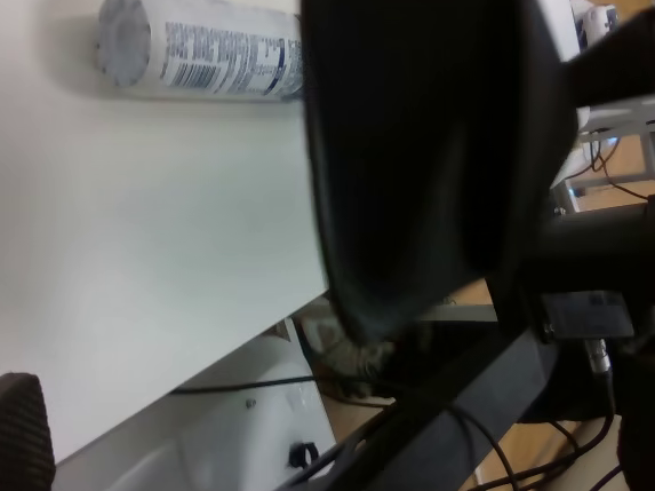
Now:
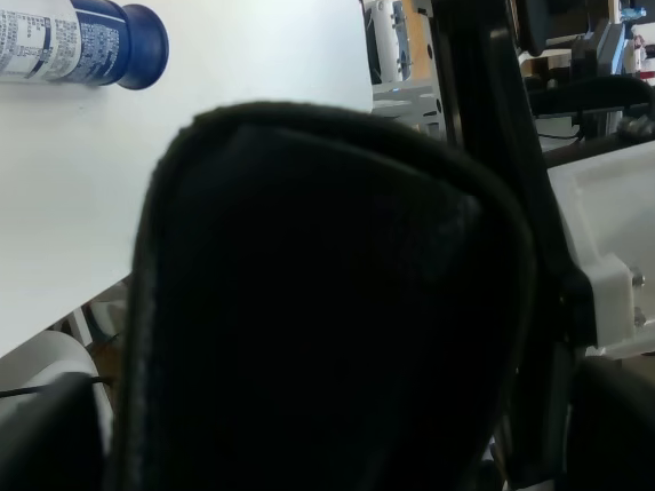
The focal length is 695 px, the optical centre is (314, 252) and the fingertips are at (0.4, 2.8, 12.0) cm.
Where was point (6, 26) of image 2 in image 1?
[248, 48]
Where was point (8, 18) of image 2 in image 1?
[250, 41]
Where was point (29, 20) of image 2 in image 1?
[267, 41]
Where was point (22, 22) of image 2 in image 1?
[261, 43]
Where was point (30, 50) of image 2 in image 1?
[267, 69]
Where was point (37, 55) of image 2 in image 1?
[273, 73]
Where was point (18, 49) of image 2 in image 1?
[258, 68]
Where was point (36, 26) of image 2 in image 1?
[272, 47]
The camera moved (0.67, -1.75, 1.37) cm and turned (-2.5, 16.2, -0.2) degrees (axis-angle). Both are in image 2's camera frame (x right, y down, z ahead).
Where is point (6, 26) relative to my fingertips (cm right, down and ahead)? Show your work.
In image 1: (248, 48)
Lens distortion: small, but the point shifts too little to triangulate reliably
Depth by eye: about 30.3 cm
Right of the camera: about -13.2 cm
Down from the camera: about -9.7 cm
Offset = (right, down, depth) - fingertips = (-13.2, -9.7, 30.3) - (0.4, 2.8, 12.0) = (-13.6, -12.5, 18.3) cm
Is that point where the fingertips would close? no
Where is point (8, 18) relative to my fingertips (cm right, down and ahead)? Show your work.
In image 1: (250, 41)
Lens distortion: small, but the point shifts too little to triangulate reliably
Depth by eye: about 30.3 cm
Right of the camera: about -13.2 cm
Down from the camera: about -10.0 cm
Offset = (right, down, depth) - fingertips = (-13.2, -10.0, 30.3) - (0.4, 2.8, 12.0) = (-13.6, -12.8, 18.3) cm
Is that point where the fingertips would close? no
